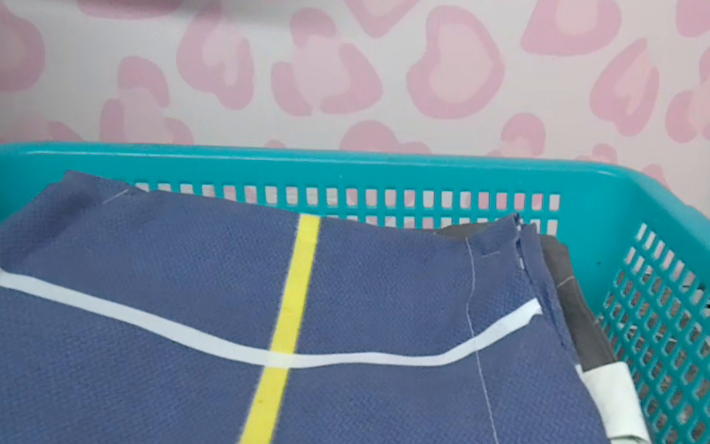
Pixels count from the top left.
Prompt: Give me the range from the camera to the spot at column 239, row 343. (in metres) Answer in JSON.
Response: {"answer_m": 0.217}

Prompt: Which of the spot at column 652, row 24 or the spot at column 95, row 326 is the shorter distance from the camera? Answer in JSON.
Response: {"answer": "spot at column 95, row 326"}

Prompt: Please tell me the depth of the spot at column 555, row 103 as seen from the camera. (in metres) Answer in JSON.
Response: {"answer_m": 0.455}

Prompt: From this vantage point, how far off is the spot at column 563, row 443? (in metres) Answer in JSON.
Response: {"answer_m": 0.155}

Prompt: I want to know how far the spot at column 570, row 104 is from the camera. (in metres) Answer in JSON.
Response: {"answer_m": 0.454}

Prompt: How far is the spot at column 555, row 103 away from the spot at column 570, row 104? (in metres) Answer in JSON.
Response: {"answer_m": 0.012}

Prompt: In this picture, how far from the camera is the spot at column 504, row 383? (in metres) Answer in JSON.
Response: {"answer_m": 0.182}

